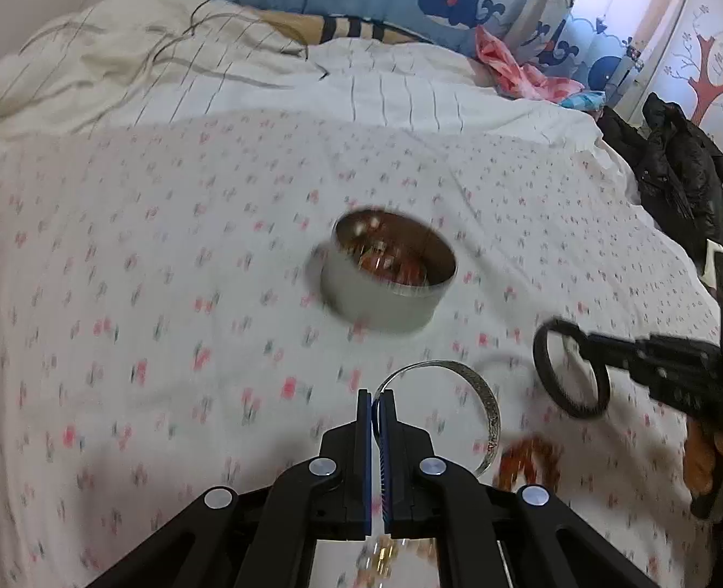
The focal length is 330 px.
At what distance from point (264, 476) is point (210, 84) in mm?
598

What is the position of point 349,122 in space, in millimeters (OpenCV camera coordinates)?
(-20, -267, 475)

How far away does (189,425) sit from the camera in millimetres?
167

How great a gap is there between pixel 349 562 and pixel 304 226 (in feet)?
0.857

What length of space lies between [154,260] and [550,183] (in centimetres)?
59.1

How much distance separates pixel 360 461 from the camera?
0.259ft

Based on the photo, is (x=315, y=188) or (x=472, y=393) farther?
(x=315, y=188)

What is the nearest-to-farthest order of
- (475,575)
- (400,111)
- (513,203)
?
(475,575) → (513,203) → (400,111)

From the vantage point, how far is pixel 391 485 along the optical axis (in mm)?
71

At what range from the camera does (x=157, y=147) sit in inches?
13.16

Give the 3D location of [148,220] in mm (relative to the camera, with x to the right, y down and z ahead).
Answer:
(-187, -67, 246)

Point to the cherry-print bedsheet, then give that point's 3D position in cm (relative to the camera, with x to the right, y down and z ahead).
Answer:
(127, 287), at (-16.9, -0.8, 19.9)

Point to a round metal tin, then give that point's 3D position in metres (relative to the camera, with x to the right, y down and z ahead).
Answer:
[371,299], at (0.007, 0.004, 0.228)

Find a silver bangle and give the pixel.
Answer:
[486, 400]

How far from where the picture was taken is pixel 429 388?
0.219 m

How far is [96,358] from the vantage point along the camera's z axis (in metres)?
0.167

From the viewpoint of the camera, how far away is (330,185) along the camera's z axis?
13.56 inches

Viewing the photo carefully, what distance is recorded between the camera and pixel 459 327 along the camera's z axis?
27.0 cm

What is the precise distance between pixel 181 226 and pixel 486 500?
0.284 m

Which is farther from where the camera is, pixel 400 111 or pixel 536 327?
pixel 400 111

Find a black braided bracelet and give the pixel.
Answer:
(546,370)
